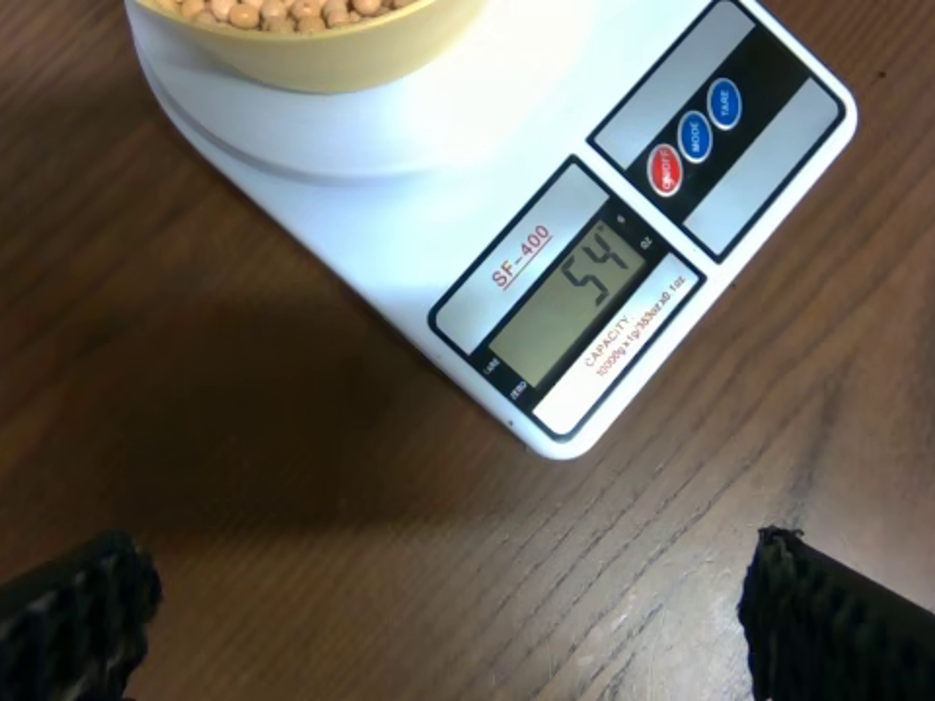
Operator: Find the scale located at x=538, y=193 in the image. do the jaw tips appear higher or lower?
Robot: lower
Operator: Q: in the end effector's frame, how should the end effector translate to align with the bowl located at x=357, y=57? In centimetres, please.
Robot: left: 2.2; up: 6.9
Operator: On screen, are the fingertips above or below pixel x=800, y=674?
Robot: above
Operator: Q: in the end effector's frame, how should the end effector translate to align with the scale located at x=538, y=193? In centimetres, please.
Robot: right: 2.5; up: 3.1
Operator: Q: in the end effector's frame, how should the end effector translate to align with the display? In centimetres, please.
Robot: right: 3.4; up: 0.3
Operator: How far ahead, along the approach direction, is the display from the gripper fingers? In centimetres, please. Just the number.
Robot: 10.2
